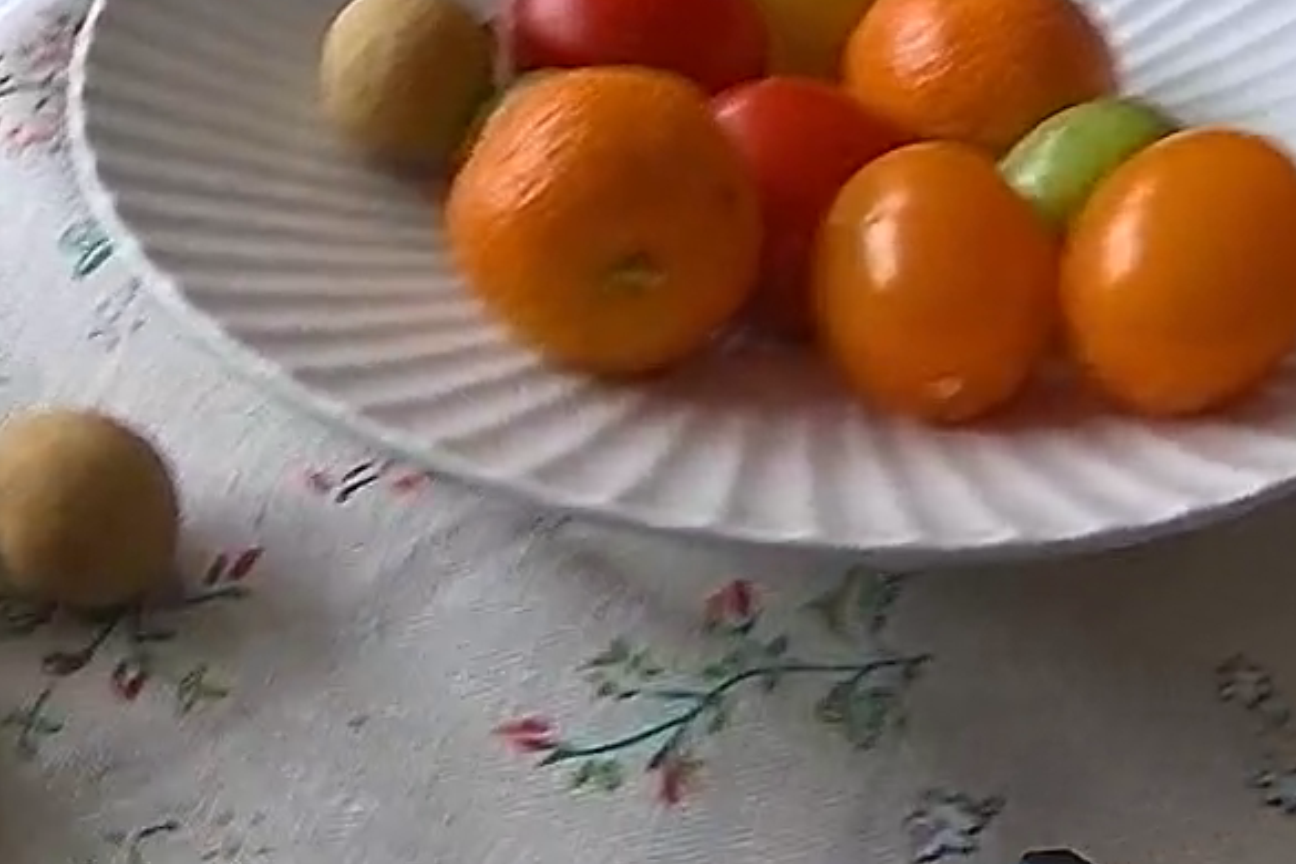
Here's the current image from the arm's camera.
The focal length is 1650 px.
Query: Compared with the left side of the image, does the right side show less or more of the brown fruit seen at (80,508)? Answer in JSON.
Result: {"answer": "less"}
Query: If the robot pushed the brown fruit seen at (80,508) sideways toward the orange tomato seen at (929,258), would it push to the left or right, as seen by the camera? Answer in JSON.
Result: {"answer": "right"}
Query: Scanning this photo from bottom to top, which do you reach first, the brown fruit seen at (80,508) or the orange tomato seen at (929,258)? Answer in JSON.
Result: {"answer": "the brown fruit"}
